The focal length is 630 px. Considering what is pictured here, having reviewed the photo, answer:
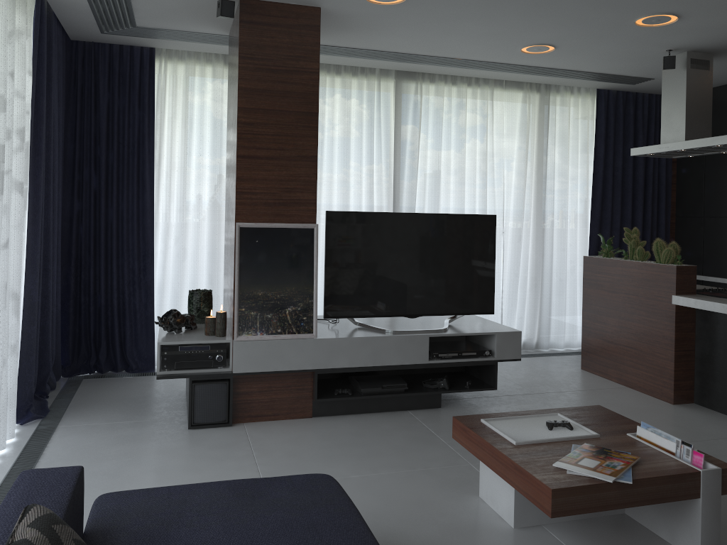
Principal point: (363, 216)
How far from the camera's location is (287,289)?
3.82m

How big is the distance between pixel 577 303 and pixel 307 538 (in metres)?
4.93

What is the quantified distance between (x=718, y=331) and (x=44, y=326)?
4.47 m

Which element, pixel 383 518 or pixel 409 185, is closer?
pixel 383 518

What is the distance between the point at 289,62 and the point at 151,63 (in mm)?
1695

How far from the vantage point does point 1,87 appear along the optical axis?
297cm

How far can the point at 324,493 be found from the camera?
2169mm

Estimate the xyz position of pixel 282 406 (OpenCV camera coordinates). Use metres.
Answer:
(-0.49, 1.17, 3.84)

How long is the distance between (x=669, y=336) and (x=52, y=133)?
441cm

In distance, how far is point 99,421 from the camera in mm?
3751

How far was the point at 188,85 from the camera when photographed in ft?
16.7

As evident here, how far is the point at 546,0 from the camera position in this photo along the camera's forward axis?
3685 millimetres

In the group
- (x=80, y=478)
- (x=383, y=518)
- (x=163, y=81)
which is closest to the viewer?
(x=80, y=478)

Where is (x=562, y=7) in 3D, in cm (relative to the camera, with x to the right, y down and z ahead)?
(121, -127, 380)

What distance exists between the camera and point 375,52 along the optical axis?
492 cm

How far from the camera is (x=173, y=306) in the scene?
509 centimetres

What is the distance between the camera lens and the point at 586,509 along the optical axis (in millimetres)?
2180

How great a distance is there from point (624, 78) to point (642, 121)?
83cm

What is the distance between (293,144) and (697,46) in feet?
10.1

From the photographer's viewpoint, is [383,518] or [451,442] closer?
[383,518]

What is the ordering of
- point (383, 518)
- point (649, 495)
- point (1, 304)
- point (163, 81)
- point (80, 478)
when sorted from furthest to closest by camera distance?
point (163, 81), point (1, 304), point (383, 518), point (649, 495), point (80, 478)

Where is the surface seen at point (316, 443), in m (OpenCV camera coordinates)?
(-0.26, 1.25, 3.46)

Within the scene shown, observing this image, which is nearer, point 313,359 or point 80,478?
point 80,478
